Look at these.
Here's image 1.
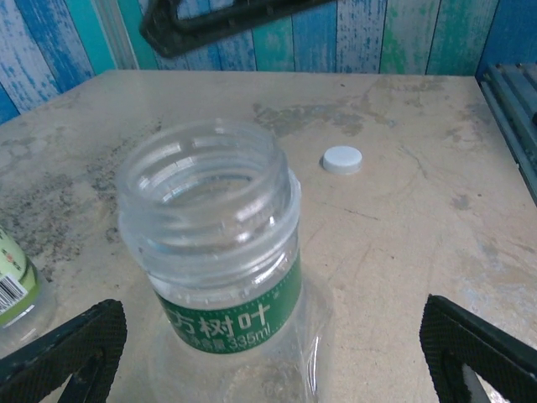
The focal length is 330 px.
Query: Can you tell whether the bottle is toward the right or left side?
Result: left
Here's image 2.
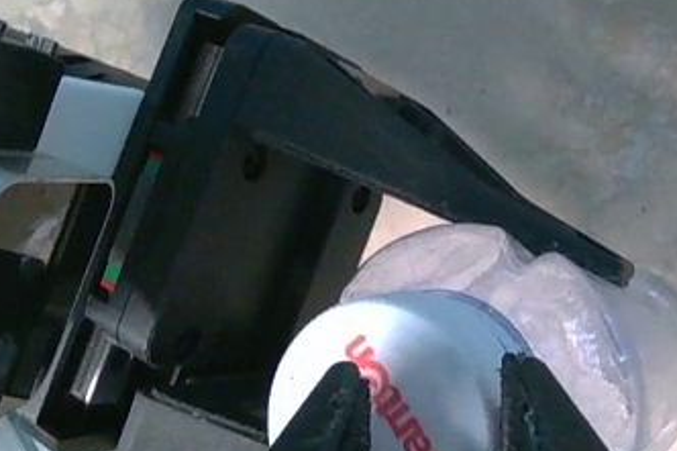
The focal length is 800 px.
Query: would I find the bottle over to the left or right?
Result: right
